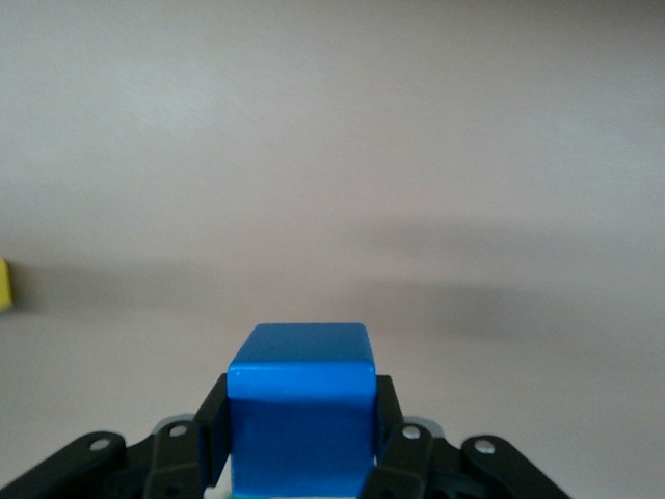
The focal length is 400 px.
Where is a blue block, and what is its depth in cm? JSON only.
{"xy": [301, 416], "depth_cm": 13.1}
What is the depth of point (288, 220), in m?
0.41
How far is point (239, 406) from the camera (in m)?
0.13
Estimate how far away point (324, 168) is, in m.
0.40
